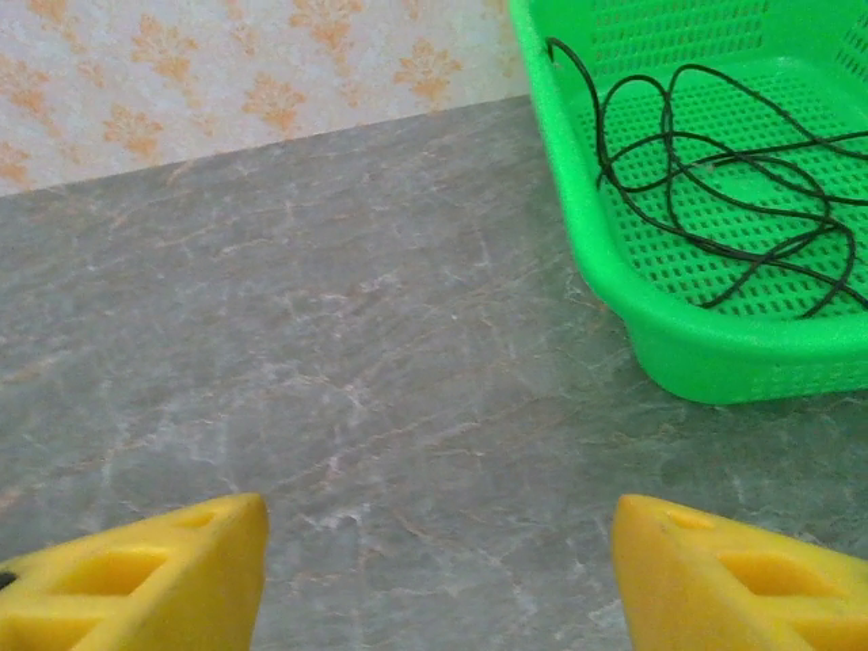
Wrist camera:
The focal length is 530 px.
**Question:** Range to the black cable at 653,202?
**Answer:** 13.6 in

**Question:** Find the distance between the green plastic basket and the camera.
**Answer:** 16.0 in

